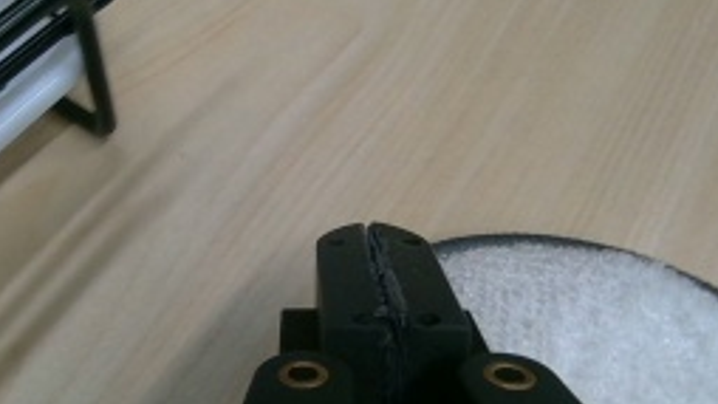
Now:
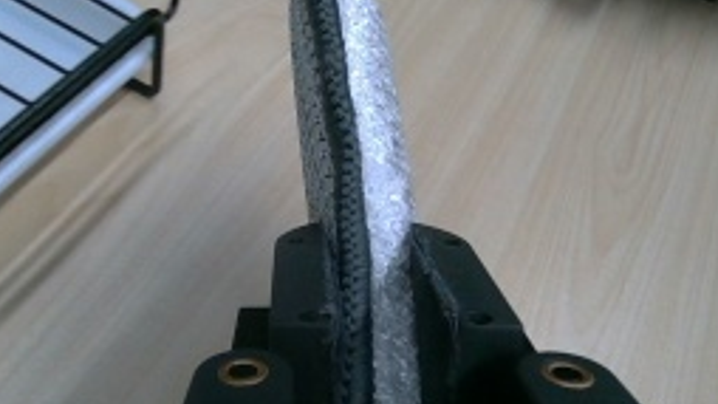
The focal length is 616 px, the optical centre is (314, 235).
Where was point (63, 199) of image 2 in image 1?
out of view
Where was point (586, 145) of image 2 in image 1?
out of view
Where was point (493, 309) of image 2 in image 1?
on the gripper
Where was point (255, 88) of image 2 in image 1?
[295, 109]
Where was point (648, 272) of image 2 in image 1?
out of view
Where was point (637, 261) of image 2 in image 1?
out of view
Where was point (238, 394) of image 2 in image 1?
on the gripper
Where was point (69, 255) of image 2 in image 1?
out of view
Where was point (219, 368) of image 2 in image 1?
on the gripper
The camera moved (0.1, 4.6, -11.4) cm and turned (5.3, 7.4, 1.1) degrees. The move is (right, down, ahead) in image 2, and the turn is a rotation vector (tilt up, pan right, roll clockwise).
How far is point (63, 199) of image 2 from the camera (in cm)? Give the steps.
In image 1: out of view, so can't triangulate
Estimated depth ≈ 21.3 cm
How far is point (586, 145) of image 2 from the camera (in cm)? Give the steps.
In image 1: out of view, so can't triangulate
Estimated depth ≈ 29.0 cm
